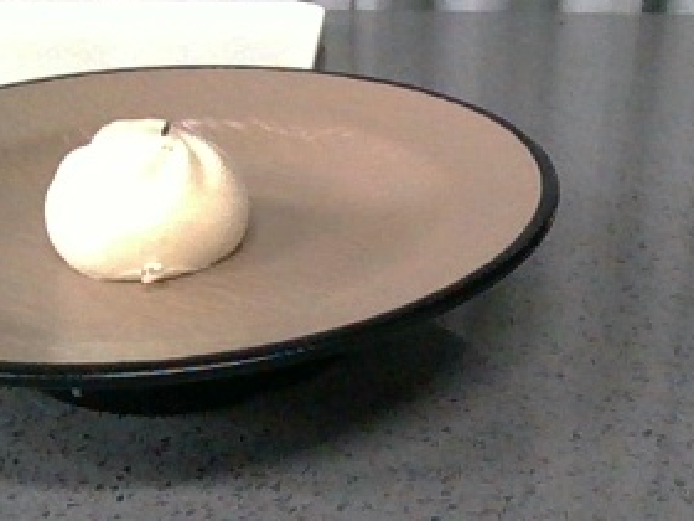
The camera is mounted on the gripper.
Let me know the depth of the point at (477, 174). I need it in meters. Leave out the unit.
0.312
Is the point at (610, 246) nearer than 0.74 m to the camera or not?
Yes
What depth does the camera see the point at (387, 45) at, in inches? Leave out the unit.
25.4
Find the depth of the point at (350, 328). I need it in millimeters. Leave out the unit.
219
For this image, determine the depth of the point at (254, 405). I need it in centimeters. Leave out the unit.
26.7
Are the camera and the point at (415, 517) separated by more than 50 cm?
No
